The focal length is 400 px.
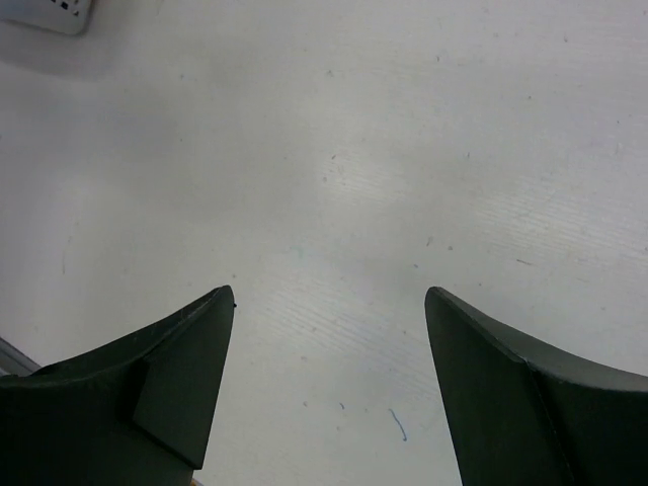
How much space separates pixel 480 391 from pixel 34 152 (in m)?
0.565

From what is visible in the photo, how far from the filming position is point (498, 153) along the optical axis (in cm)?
27.1

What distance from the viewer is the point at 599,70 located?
0.249 metres

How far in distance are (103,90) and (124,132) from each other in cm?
6.2

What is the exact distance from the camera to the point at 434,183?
286 millimetres

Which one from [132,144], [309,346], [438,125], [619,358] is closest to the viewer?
[619,358]

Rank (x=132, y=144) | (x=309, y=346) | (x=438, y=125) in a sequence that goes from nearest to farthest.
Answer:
1. (x=438, y=125)
2. (x=309, y=346)
3. (x=132, y=144)

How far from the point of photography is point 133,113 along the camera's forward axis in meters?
0.410

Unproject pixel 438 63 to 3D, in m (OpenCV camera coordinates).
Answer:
(0.078, -0.136, 0.290)

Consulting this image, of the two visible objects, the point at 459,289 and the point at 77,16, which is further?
the point at 77,16

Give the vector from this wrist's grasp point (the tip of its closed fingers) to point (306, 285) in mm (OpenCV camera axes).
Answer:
(-19, 11, 172)

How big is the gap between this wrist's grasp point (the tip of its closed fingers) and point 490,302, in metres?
0.161

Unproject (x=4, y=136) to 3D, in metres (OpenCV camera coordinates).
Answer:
(-0.416, -0.144, 0.500)

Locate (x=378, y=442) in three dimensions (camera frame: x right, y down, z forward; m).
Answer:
(0.034, 0.143, 0.293)

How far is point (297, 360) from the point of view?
12.68 inches

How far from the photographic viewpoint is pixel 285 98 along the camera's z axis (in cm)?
33.9

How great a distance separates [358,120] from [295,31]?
105mm

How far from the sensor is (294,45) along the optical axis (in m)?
0.338

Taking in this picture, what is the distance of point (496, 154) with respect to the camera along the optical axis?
0.889 ft

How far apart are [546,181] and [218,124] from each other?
27.7 cm

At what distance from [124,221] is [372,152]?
0.881 feet

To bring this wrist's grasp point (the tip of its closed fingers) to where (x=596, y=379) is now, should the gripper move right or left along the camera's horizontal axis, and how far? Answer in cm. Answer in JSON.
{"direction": "right", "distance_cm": 4.5}

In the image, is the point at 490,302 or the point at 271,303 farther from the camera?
the point at 271,303

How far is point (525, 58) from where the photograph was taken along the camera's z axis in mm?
267

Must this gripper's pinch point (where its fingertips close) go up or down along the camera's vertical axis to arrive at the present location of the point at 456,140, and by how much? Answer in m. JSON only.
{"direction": "up", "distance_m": 0.095}

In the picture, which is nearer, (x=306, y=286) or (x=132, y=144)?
(x=306, y=286)

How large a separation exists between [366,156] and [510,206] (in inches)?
4.37
